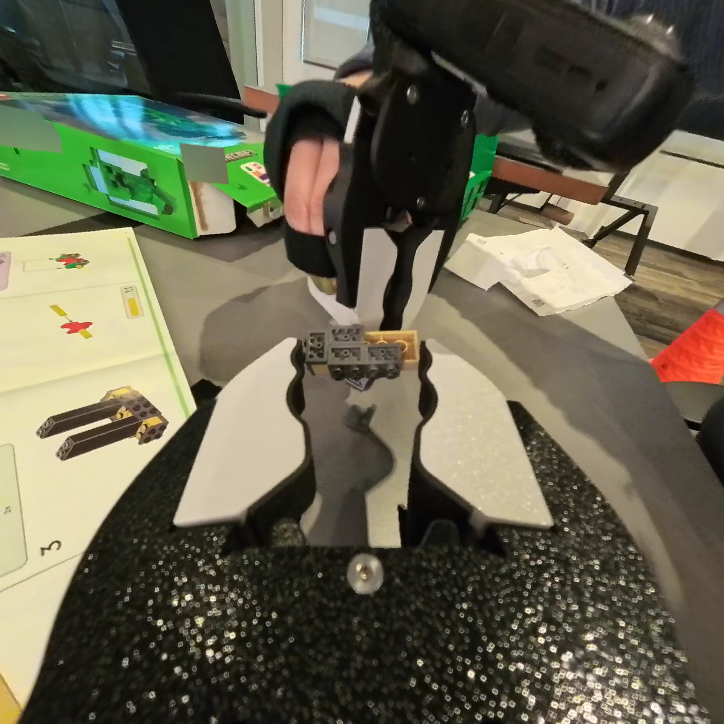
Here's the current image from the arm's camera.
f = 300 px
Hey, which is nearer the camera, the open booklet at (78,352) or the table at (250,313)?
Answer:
the open booklet
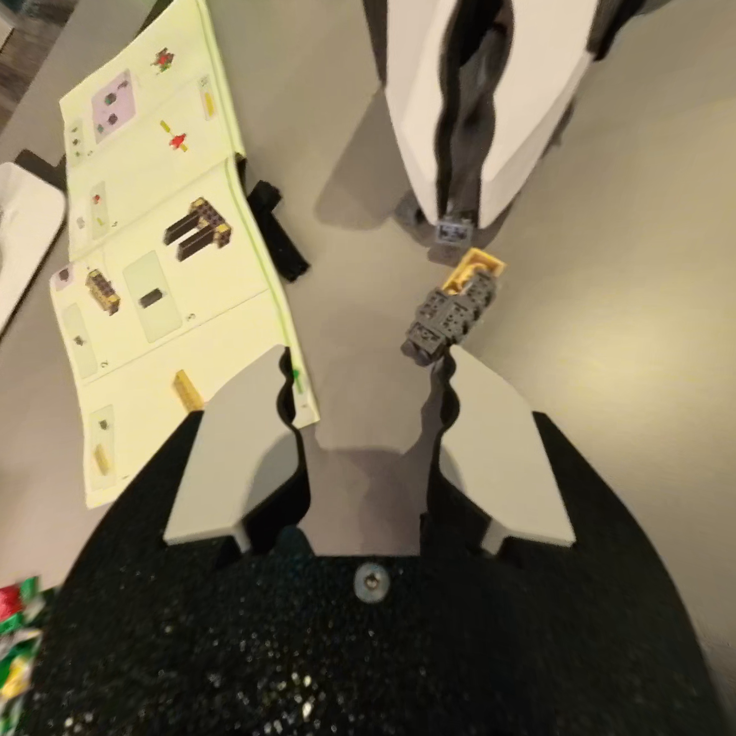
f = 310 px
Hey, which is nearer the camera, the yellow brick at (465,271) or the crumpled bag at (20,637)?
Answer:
the yellow brick
